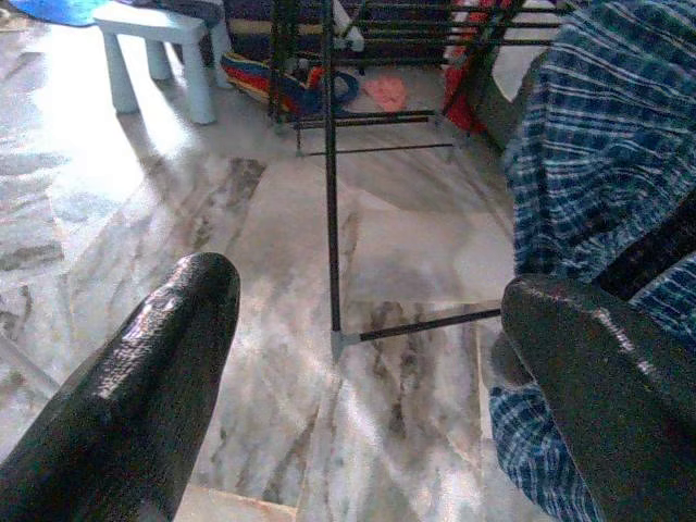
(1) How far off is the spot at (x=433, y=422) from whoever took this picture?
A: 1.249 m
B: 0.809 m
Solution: B: 0.809 m
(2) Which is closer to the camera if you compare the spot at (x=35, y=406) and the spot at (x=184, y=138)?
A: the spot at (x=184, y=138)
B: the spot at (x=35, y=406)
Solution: B: the spot at (x=35, y=406)
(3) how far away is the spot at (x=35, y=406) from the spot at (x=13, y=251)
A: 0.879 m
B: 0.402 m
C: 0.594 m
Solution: B: 0.402 m
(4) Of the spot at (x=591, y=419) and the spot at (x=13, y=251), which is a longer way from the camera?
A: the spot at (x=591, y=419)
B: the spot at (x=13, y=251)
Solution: B: the spot at (x=13, y=251)
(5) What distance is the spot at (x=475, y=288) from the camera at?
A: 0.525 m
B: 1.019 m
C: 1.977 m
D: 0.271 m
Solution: B: 1.019 m
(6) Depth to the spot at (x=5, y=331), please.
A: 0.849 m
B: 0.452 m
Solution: A: 0.849 m
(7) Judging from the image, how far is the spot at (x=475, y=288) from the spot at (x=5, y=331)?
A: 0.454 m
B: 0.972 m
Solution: B: 0.972 m
